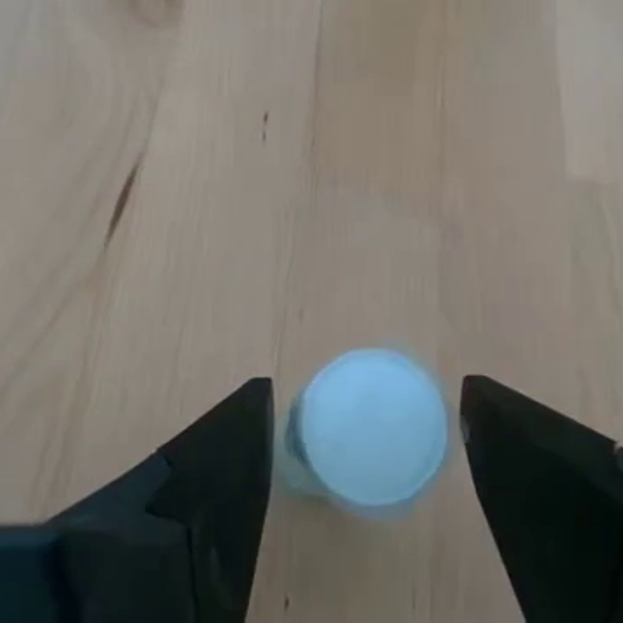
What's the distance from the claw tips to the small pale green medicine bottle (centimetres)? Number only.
1.9
